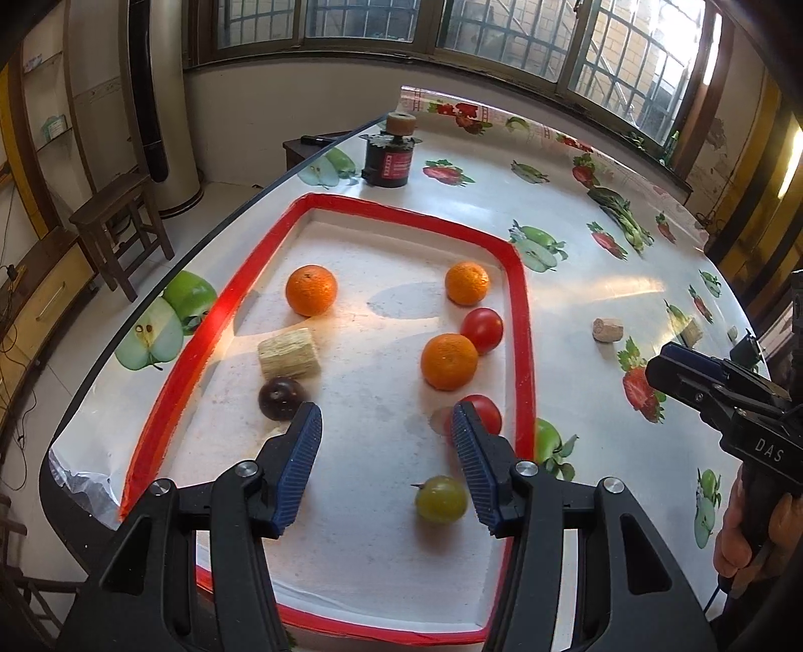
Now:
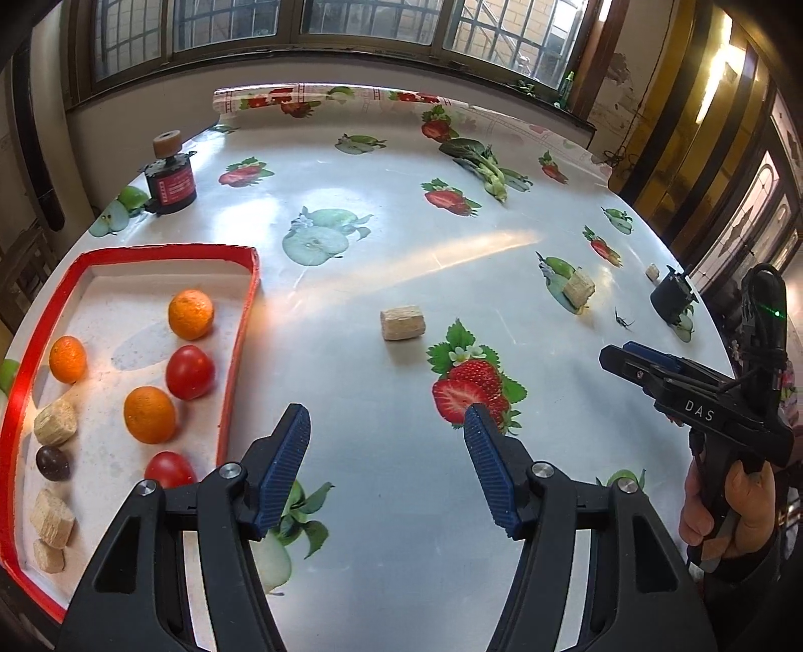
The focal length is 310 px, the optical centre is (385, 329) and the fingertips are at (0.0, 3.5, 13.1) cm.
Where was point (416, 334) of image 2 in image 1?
[613, 340]
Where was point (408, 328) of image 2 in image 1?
[616, 334]
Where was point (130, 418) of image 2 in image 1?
[443, 359]
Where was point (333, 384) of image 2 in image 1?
[572, 365]
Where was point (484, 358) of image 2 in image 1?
[644, 367]
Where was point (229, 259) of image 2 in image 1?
[484, 246]
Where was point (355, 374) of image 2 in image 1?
[582, 360]
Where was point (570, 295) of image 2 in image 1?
[686, 337]
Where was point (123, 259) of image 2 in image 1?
[364, 213]
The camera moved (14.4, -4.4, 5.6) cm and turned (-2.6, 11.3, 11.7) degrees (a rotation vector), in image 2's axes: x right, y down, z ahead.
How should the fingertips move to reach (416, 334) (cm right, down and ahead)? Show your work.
Match in image 1: (613, 340)
Lens distortion: too large to triangulate
Depth by eye ≈ 21.5 cm
Right of the camera = (x - centre x) × depth / focal length = (416 - 385) × 21.5 / 310 = 2.1 cm
Down from the camera = (y - centre y) × depth / focal length = (334 - 329) × 21.5 / 310 = 0.3 cm
From the fingertips = (right, down, depth) - fingertips = (2.1, 0.3, 21.5) - (0.0, 3.5, 13.1) = (2.1, -3.2, 8.4) cm
Is that point where the fingertips would close? no
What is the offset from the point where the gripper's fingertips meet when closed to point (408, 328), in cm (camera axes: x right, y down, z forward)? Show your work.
Match in image 1: (616, 334)
Lens distortion: too large to triangulate
Depth by eye ≈ 20.9 cm
Right of the camera = (x - centre x) × depth / focal length = (408 - 385) × 20.9 / 310 = 1.6 cm
Down from the camera = (y - centre y) × depth / focal length = (328 - 329) × 20.9 / 310 = -0.1 cm
From the fingertips = (right, down, depth) - fingertips = (1.6, -0.1, 20.9) - (0.0, 3.5, 13.1) = (1.6, -3.6, 7.8) cm
Is that point where the fingertips would close? no
